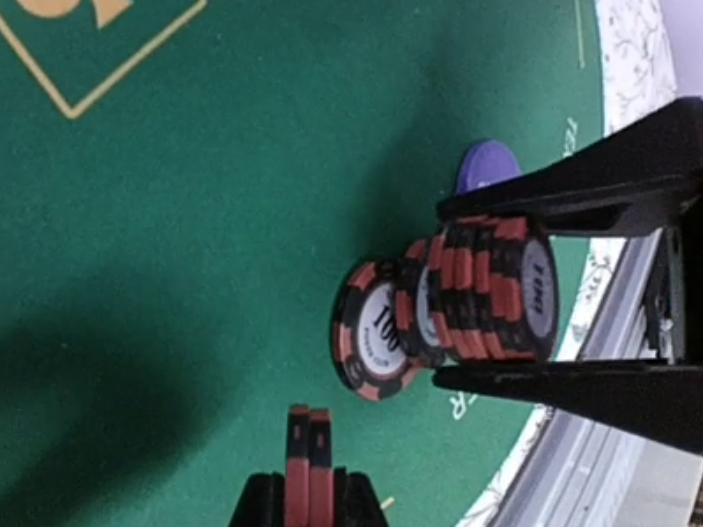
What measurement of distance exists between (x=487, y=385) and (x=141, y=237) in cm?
9.2

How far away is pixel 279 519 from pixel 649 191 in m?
0.113

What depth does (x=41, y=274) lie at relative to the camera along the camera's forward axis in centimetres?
9.7

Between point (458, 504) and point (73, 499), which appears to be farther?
point (458, 504)

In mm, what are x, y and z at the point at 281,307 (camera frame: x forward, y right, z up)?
(140, -16, -10)

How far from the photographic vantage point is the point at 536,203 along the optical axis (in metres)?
0.150

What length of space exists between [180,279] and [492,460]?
0.519ft

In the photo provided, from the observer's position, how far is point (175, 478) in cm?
12.0

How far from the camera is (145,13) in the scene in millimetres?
109

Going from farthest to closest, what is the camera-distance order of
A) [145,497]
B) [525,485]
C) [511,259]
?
1. [525,485]
2. [511,259]
3. [145,497]

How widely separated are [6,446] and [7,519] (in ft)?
0.048

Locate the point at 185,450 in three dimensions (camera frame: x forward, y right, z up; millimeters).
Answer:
(122, -35, -41)

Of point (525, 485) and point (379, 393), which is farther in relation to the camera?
point (525, 485)

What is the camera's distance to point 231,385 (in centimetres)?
13.1

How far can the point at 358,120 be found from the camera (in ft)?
0.521

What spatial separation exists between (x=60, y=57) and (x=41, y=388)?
0.061 metres

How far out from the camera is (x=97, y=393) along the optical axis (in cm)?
10.6

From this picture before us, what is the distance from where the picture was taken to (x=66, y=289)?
10.1 centimetres

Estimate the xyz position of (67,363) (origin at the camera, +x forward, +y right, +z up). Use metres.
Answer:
(0.102, -0.052, -0.020)

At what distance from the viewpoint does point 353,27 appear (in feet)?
0.512

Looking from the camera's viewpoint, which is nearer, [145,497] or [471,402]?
[145,497]

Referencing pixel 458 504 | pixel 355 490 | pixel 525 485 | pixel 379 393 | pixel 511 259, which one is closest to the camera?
pixel 355 490
